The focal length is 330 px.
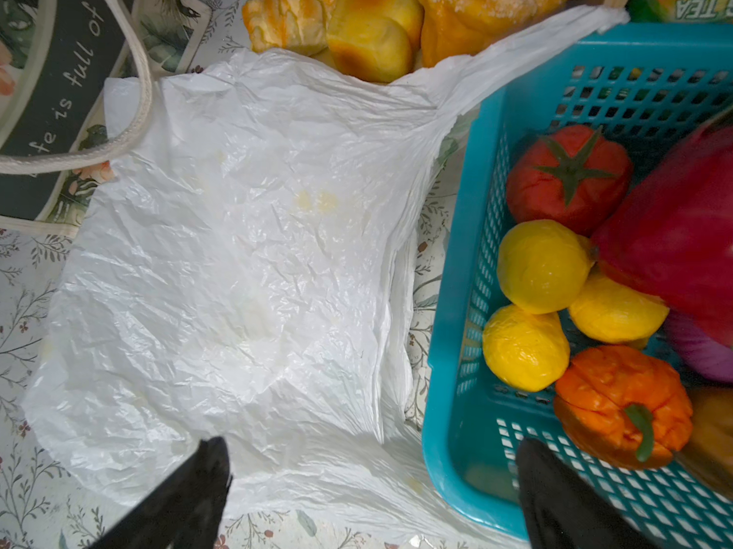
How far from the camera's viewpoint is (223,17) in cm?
38.8

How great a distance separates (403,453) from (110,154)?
34.9cm

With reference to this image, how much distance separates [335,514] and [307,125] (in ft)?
0.942

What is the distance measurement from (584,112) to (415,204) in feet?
0.461

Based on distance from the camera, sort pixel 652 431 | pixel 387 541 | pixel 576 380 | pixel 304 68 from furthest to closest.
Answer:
pixel 387 541 → pixel 304 68 → pixel 576 380 → pixel 652 431

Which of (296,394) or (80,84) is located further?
(80,84)

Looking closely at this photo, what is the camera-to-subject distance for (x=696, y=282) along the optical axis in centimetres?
14.8

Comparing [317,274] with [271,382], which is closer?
[317,274]

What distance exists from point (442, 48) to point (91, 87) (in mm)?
315

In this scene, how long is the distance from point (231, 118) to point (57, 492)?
38.9 cm

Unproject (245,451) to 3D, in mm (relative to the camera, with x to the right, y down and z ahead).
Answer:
(-97, 134, 268)

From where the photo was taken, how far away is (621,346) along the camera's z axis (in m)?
0.209

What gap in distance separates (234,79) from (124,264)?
0.588 ft

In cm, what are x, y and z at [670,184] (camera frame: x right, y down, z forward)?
(14.8, -4.1, 15.3)

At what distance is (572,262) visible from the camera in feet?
0.619

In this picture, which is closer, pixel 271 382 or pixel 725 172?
pixel 725 172

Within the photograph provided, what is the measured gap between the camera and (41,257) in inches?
15.45

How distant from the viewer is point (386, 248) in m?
0.208

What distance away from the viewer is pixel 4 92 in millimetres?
258

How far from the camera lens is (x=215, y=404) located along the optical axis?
0.276m

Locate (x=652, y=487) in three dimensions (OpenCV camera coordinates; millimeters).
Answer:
(172, 120, 192)

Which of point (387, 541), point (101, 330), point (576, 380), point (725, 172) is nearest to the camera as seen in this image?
point (725, 172)

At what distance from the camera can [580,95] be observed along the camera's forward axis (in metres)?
0.214
